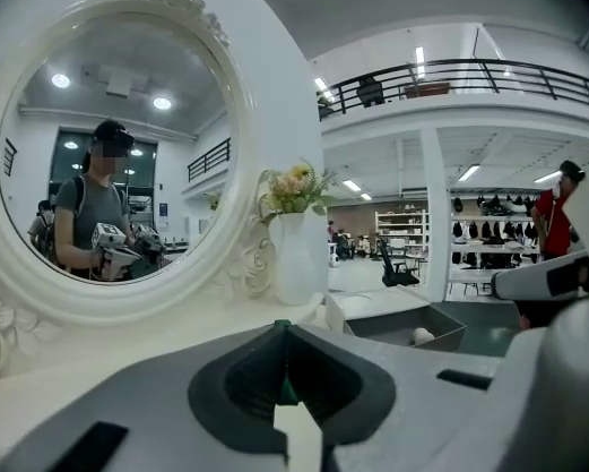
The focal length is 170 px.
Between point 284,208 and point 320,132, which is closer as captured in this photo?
point 284,208

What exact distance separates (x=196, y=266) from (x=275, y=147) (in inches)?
15.48

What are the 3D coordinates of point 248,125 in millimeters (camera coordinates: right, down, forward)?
(-107, -267, 359)

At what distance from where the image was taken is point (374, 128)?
2171mm

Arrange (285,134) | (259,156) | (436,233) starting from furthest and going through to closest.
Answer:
(436,233), (285,134), (259,156)

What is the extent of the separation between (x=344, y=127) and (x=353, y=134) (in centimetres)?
19.1

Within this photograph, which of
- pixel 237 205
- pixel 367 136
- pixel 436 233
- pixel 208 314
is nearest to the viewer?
pixel 208 314

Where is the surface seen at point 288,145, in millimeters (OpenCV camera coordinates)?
(-16, -308, 542)

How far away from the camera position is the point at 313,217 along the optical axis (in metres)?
0.717

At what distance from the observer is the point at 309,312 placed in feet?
1.109

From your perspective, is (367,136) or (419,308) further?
(367,136)

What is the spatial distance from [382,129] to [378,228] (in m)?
3.731

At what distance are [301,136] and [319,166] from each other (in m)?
0.194

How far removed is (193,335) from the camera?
0.760 ft

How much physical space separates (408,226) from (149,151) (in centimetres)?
812.3

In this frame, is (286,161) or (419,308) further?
(286,161)

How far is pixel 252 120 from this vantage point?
0.366 metres

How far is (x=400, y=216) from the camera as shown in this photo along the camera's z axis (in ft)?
16.359

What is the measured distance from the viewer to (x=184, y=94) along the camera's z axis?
2.852 m

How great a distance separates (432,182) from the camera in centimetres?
187.3

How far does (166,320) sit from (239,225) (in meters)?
0.218

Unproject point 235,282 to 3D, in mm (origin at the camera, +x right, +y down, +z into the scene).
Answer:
(-122, 97, 334)

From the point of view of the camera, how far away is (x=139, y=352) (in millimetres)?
160
